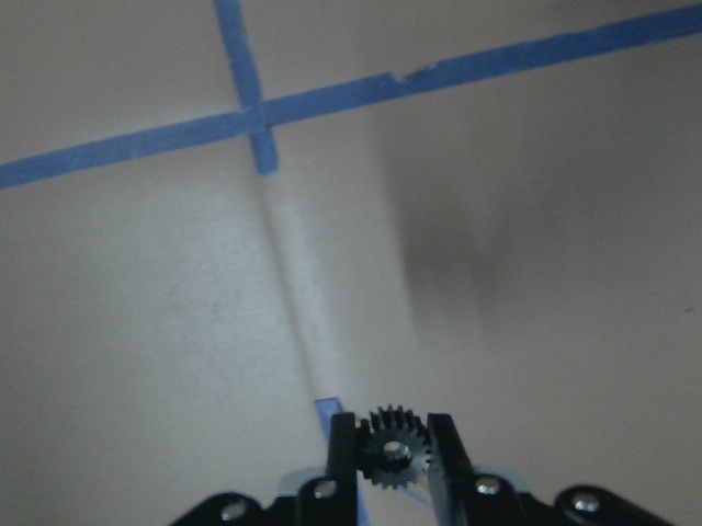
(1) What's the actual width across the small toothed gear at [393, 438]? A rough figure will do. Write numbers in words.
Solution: nineteen millimetres
